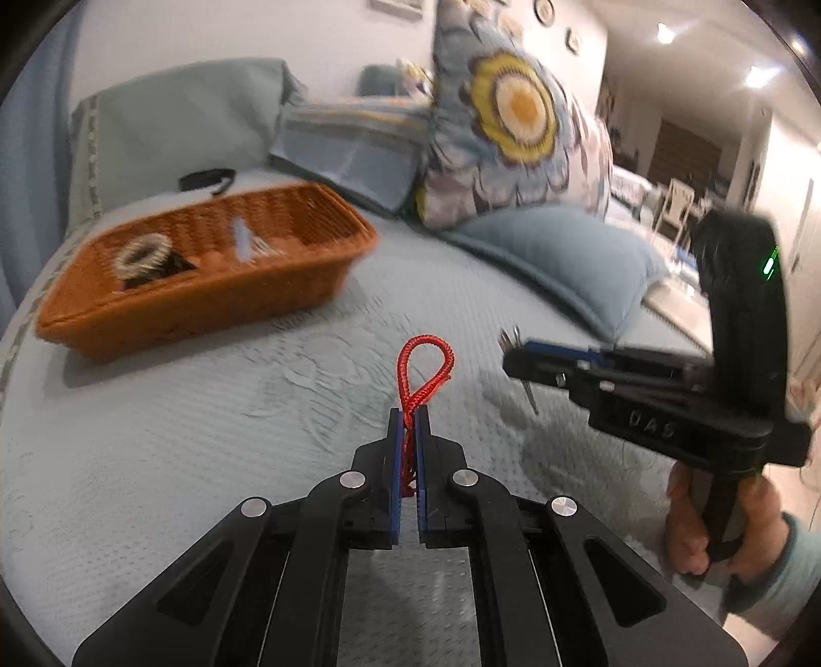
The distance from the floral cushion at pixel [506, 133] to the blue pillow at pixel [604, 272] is 22.4 cm.
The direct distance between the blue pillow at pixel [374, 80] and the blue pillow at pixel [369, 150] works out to 88.6 cm.
